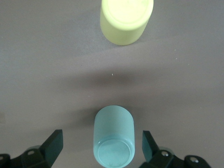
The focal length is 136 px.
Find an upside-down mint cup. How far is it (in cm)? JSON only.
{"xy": [113, 136], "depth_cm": 17.7}
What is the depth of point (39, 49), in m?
0.23
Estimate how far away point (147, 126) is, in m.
0.26
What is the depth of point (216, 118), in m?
0.25
